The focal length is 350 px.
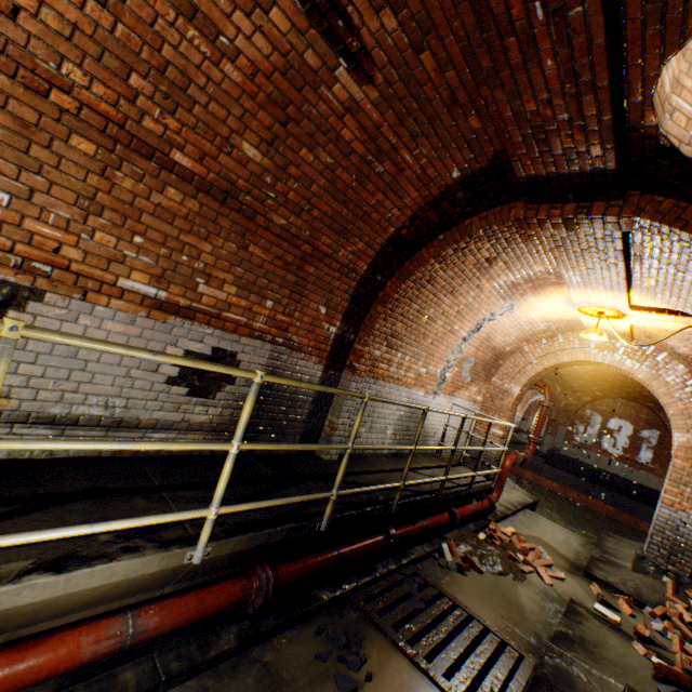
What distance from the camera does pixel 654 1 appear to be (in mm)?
1823

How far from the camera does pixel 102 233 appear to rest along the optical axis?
266 cm

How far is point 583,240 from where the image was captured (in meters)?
4.19

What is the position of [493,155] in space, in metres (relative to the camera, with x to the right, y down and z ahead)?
(1.43, -1.86, 3.36)

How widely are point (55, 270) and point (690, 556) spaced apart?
1039cm

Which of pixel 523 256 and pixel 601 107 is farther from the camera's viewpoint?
pixel 523 256

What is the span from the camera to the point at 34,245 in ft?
7.95

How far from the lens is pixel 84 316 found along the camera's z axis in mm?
2734

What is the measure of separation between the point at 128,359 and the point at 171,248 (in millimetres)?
1045

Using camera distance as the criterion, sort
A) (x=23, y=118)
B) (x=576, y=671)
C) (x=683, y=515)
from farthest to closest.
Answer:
(x=683, y=515) > (x=576, y=671) > (x=23, y=118)

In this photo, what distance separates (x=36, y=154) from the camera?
2.28m

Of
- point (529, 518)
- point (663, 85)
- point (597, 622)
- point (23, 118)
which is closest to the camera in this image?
point (23, 118)

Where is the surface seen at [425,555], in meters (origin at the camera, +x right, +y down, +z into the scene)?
(1.17, 3.09, 5.11)

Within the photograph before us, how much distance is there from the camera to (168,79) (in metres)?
2.40

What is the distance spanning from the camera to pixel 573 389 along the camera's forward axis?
19.0 meters

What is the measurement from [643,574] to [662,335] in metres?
4.68

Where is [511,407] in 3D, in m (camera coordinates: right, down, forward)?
(4.43, 1.63, 9.23)

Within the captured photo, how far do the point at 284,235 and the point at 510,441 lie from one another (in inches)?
1068

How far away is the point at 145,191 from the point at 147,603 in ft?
9.78

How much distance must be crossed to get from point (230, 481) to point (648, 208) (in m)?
4.70

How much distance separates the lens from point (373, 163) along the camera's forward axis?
3408 millimetres

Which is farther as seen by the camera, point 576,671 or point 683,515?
point 683,515

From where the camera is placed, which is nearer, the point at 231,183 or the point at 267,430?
the point at 231,183
